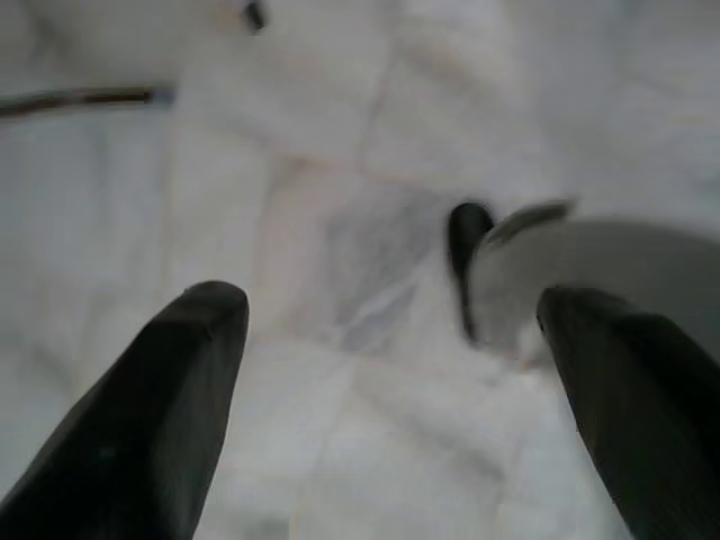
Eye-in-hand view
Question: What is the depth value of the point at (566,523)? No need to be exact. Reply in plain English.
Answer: Estimated at 63 centimeters.

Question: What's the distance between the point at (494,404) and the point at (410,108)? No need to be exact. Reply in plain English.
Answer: Approximately 40 centimeters.

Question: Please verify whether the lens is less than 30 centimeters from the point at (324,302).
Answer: No

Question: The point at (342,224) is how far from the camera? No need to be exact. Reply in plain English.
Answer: Depth: 61 centimeters.

